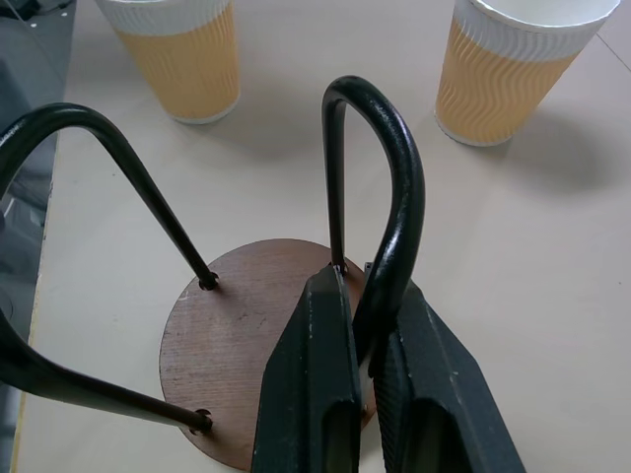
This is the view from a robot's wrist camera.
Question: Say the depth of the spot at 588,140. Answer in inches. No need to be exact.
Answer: ~10 inches.

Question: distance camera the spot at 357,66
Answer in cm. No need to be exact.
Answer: ~28 centimeters.

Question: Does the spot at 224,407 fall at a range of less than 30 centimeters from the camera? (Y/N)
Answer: Y.

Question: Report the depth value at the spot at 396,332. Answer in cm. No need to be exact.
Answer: ~7 centimeters.

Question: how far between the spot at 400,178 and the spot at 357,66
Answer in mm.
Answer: ~246 millimeters.

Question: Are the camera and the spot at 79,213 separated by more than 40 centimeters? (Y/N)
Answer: N.

